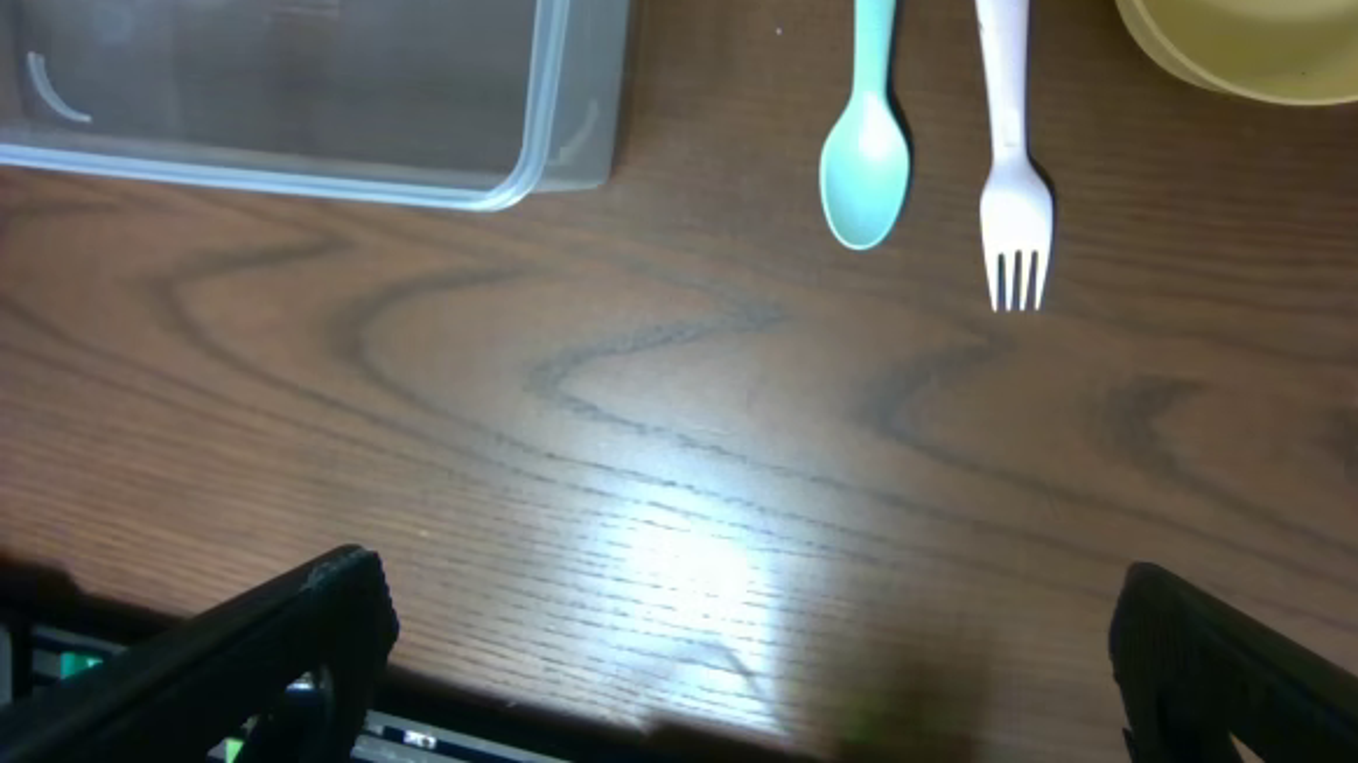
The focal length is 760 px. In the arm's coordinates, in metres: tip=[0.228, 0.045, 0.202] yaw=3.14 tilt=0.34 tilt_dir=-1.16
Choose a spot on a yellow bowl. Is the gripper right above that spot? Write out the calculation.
Yellow bowl: pixel (1284, 12)
Spot straight below the gripper: (819, 366)
Gap right in the image ≈ 0.159 m
Gap up in the image ≈ 0.130 m
Image right, in the arm's axes = (cos(yaw), sin(yaw)) = (cos(3.14), sin(3.14)) = (-1.000, 0.002)
Image up, in the arm's axes = (-sin(yaw), cos(yaw)) = (-0.002, -1.000)
Move = gap right * image right + gap up * image up = 0.159 * (-1.000, 0.002) + 0.130 * (-0.002, -1.000) = (-0.159, -0.130) m
Goal = tip + move = (0.228, 0.045) + (-0.159, -0.130) = (0.069, -0.085) m
Length of the move = sqrt((-0.159)^2 + (-0.130)^2) = 0.205 m
Lined up (within 0.02 m)? 0.205 >= 0.02, so no
